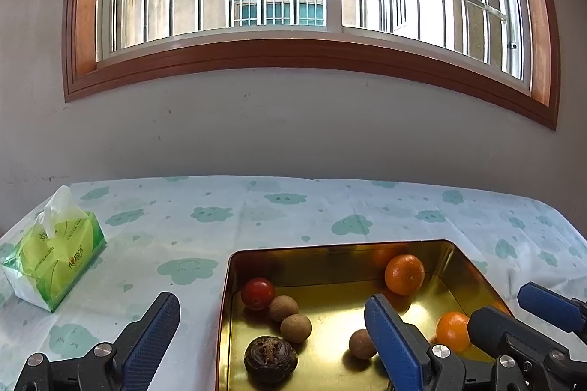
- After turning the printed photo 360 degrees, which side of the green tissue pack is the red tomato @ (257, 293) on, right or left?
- Right
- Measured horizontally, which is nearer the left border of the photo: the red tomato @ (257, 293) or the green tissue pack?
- The green tissue pack
